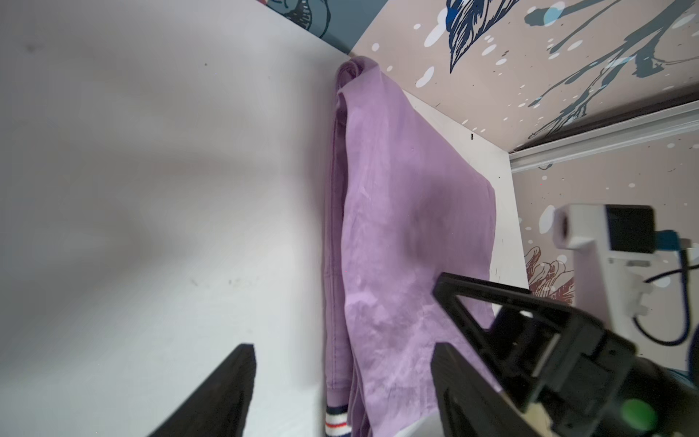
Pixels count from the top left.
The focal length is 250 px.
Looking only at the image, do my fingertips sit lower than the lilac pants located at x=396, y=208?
Yes
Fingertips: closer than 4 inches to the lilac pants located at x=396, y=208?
No
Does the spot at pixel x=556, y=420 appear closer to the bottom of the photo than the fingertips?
Yes
